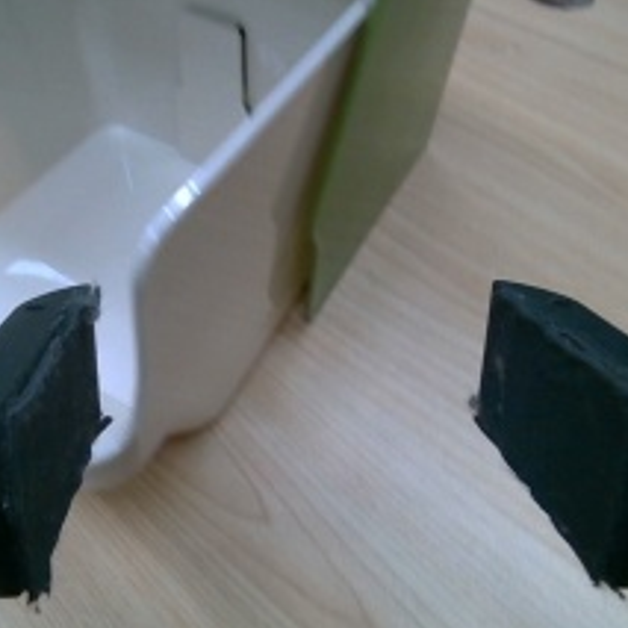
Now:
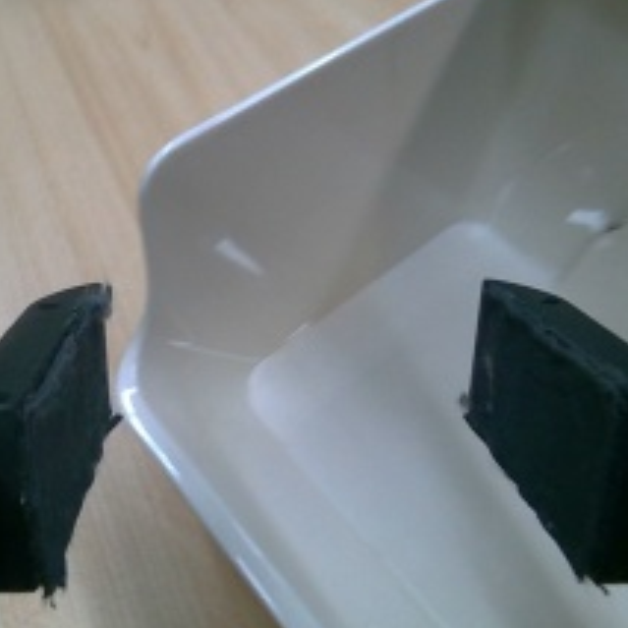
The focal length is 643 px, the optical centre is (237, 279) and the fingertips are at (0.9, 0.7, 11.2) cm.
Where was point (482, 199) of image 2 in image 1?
[101, 101]
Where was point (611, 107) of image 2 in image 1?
out of view
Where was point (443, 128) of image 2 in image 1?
[24, 40]
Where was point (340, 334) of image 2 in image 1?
[14, 229]
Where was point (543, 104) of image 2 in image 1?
[98, 3]
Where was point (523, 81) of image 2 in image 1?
out of view
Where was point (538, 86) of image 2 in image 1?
out of view
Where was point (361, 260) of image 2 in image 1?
[5, 167]
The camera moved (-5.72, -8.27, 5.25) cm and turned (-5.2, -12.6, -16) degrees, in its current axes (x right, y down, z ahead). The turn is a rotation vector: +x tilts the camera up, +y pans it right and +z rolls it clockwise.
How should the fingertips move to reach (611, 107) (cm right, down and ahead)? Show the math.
In image 1: out of view, so can't triangulate
Estimated depth: about 18.1 cm
Right of the camera = (x - centre x) * depth / focal length = (611 - 237) * 18.1 / 643 = 10.5 cm
Down from the camera = (y - centre y) * depth / focal length = (107 - 279) * 18.1 / 643 = -4.8 cm
Offset = (right, down, depth) - fingertips = (10.5, -4.8, 18.1) - (0.9, 0.7, 11.2) = (9.6, -5.5, 6.9) cm
Between the fingers? no
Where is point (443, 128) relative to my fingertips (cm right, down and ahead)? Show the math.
In image 1: (24, 40)
Lens distortion: small
Without the rotation = (24, 40) rotated by (5.2, 12.6, 16) degrees = (247, -49)
Shift in x = 247 - 443 = -196 px
Pixels from centre = 247 - 237 = 10 px
Depth = (focal length * move right - pixels from centre * move ahead) / shift = (643 * (-5.72) - 10 * 5.25) / (-196) = (-3677.96 - 52.5) / (-196) = -3730.46 / (-196) = 19.0 cm
Right of the camera = (x - centre x) * depth / focal length = (443 - 237) * 19.0 / 643 = 6.1 cm
Down from the camera = (y - centre y) * depth / focal length = (128 - 279) * 19.0 / 643 = -4.5 cm
Offset = (right, down, depth) - fingertips = (6.1, -4.5, 19.0) - (0.9, 0.7, 11.2) = (5.2, -5.2, 7.8) cm
Between the fingers? no
